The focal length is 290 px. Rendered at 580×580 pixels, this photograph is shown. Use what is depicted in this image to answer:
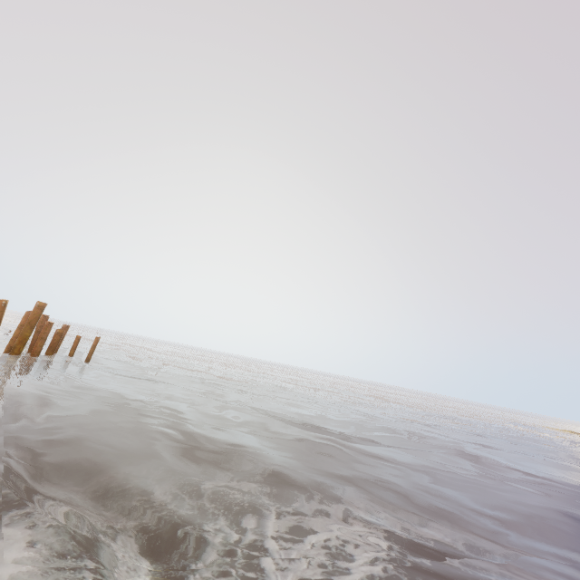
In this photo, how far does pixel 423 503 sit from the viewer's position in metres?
6.71

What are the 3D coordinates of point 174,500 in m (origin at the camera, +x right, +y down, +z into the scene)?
(-1.89, 3.45, 4.75)

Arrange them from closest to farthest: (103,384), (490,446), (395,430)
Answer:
(103,384) < (395,430) < (490,446)

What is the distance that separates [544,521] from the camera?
705 centimetres

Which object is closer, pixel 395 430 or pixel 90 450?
pixel 90 450

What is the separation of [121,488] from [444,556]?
5357 mm

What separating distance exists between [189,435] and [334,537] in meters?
5.19

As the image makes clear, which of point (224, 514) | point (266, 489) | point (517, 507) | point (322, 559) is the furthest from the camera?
point (517, 507)

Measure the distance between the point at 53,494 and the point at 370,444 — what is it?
1059 cm

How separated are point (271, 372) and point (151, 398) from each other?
57.4m

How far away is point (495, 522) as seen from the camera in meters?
6.42

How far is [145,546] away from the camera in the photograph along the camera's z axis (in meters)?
3.58

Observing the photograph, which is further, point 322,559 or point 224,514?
point 224,514

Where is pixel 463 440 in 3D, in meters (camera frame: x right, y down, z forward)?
(10.71, 9.31, 17.89)

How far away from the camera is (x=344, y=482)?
23.1 ft

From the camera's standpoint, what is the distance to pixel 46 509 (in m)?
3.91

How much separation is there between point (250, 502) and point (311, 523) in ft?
3.65

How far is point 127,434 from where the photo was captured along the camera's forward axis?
291 inches

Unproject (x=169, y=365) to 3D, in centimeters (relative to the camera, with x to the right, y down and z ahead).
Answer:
(-1263, 796, 3050)

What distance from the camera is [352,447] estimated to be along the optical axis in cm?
1071

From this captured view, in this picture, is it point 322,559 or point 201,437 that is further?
point 201,437

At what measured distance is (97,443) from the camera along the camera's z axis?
645cm

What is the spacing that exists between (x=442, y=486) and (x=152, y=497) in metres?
7.78
